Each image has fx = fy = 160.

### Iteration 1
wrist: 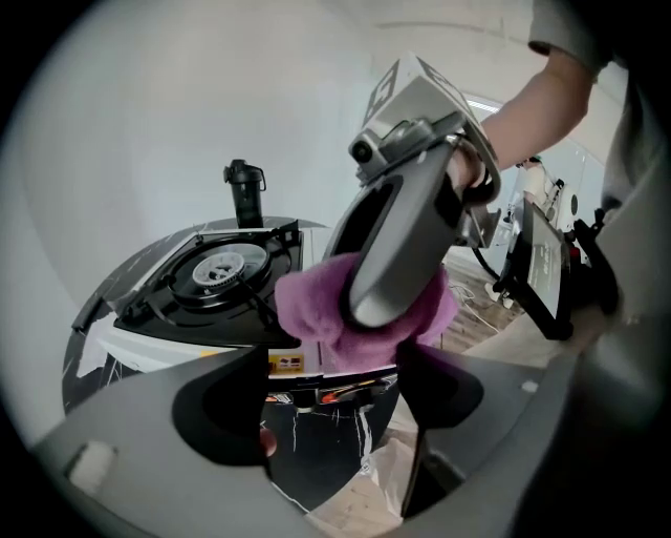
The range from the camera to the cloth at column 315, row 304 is 78 millimeters.
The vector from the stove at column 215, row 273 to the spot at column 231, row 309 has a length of 75 millimeters.

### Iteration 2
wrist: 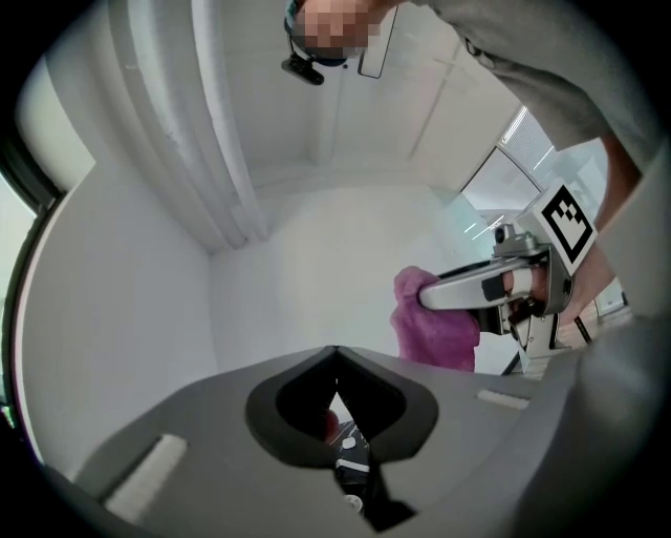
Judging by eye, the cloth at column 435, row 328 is 128 millimeters from the camera.
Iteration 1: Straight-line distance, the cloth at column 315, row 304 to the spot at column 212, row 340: 95 millimeters.
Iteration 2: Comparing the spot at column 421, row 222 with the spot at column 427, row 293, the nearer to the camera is the spot at column 427, row 293.
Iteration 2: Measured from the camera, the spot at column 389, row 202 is 1684 millimeters away.
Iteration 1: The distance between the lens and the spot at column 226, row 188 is 723 millimeters.
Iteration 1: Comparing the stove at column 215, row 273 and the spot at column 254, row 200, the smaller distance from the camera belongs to the stove at column 215, row 273.
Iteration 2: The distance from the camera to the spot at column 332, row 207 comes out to 1509 millimeters.
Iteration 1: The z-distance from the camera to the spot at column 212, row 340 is 97 millimeters.
